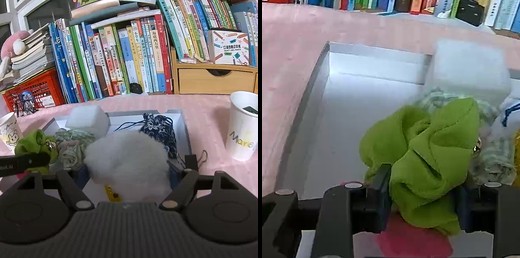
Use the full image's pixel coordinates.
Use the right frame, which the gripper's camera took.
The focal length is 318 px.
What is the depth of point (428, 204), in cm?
12.9
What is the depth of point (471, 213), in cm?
9.8
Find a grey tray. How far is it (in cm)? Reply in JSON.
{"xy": [309, 121], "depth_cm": 21.3}
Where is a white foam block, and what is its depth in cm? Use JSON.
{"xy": [470, 74], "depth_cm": 23.1}
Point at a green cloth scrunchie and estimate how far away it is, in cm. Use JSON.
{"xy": [427, 150], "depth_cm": 12.7}
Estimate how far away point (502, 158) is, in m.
0.188
